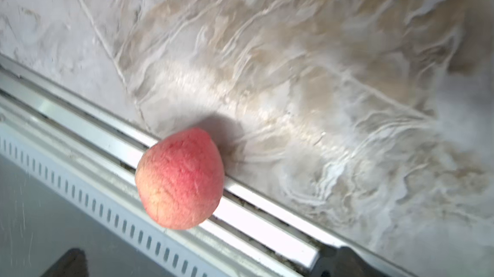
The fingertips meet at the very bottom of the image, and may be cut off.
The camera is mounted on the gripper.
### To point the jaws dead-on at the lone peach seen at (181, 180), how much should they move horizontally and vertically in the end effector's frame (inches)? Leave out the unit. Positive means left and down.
[0.8, 1.8]

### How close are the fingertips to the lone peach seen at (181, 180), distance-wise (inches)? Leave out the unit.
4.1

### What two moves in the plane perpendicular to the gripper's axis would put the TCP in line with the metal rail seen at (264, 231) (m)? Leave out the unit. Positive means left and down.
[-0.045, 0.118]

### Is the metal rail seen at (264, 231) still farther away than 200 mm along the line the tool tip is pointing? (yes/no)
no

